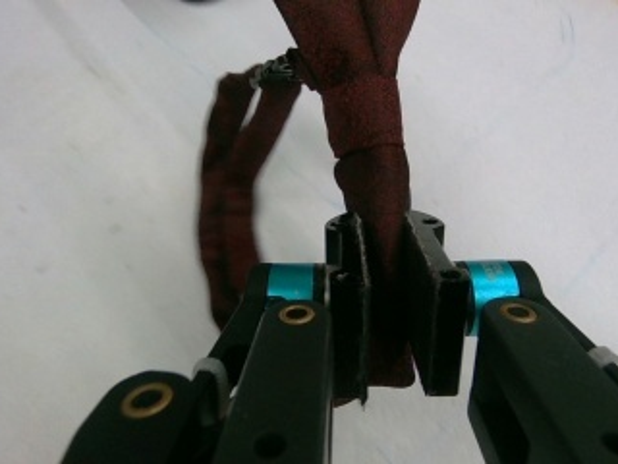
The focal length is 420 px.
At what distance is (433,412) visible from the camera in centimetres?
15.1

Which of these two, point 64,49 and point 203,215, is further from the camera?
point 64,49

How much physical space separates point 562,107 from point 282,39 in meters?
0.15

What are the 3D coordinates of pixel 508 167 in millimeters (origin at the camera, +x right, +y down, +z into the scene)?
(93, -30, 188)

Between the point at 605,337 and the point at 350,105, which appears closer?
the point at 350,105

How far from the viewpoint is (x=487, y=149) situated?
192 millimetres

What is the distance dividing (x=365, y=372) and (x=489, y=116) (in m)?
0.16

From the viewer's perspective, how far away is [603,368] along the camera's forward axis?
2.31 inches

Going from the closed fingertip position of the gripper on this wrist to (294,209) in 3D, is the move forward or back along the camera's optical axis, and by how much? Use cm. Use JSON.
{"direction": "forward", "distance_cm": 7.4}

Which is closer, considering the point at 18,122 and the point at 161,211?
the point at 161,211

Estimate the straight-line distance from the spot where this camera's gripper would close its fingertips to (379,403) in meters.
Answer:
0.07

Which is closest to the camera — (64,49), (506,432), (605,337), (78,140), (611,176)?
(506,432)

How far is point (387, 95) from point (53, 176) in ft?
0.57

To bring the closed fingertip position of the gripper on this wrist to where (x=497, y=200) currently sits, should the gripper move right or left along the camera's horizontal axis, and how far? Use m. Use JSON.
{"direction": "right", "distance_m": 0.068}

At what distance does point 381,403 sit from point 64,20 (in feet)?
0.83

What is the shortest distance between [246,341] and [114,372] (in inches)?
4.56

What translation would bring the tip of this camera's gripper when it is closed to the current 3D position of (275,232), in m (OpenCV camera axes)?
(-0.031, -0.006, 0.070)

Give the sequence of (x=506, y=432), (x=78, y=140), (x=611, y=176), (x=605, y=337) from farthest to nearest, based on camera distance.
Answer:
(x=78, y=140) → (x=611, y=176) → (x=605, y=337) → (x=506, y=432)

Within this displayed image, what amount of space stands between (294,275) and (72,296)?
0.13m

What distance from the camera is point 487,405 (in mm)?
69

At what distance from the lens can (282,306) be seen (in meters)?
0.07

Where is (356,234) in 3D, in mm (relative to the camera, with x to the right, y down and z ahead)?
(10, 1, 89)

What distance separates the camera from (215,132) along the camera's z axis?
200 mm

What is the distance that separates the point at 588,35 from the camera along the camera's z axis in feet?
0.71

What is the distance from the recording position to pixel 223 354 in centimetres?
7.0

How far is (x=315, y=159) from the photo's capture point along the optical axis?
19.5 cm

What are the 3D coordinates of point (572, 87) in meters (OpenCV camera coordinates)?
(0.134, -0.073, 0.203)
